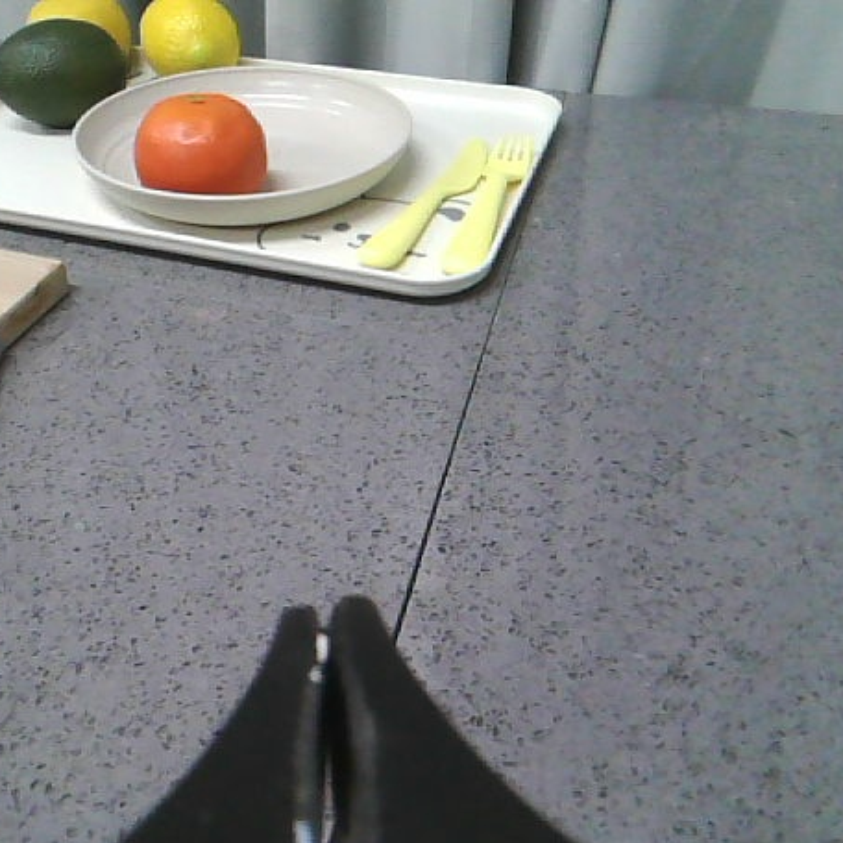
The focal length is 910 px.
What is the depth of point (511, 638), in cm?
28.9
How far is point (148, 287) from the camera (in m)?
0.459
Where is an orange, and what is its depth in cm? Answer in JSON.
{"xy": [198, 143], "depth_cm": 46.9}
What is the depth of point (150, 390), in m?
0.391
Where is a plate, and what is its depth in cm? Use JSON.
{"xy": [337, 130], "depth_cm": 60.7}
